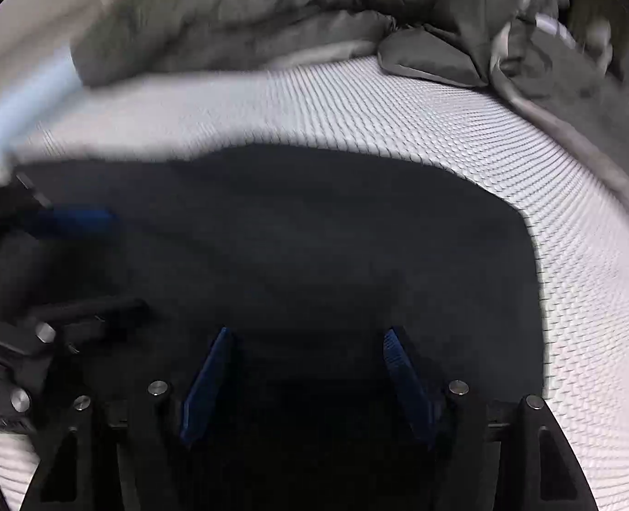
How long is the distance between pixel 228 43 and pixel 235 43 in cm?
1.3

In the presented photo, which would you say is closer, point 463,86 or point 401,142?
point 401,142

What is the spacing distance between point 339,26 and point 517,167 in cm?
41.0

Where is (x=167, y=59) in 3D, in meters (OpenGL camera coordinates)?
(-0.286, 0.390, -0.391)

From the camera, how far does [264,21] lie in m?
0.365

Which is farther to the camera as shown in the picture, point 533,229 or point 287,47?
point 287,47

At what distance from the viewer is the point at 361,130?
0.792 ft

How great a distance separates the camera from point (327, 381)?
0.347 feet

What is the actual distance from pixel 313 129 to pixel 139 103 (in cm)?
27.7

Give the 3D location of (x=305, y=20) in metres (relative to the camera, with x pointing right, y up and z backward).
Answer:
(-0.011, 0.435, -0.378)

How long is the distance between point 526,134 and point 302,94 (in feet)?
1.028

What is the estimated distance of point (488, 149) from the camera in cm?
24.5

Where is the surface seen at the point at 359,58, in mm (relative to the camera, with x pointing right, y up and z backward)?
(80, 336, -384)

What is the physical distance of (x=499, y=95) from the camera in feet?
1.165

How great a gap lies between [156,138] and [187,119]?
0.042 meters

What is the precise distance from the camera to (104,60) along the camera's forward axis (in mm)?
379

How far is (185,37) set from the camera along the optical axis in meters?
0.366

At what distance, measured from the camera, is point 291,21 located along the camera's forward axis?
0.374 metres

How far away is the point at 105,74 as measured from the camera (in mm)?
400

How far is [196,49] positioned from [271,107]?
30.4 centimetres
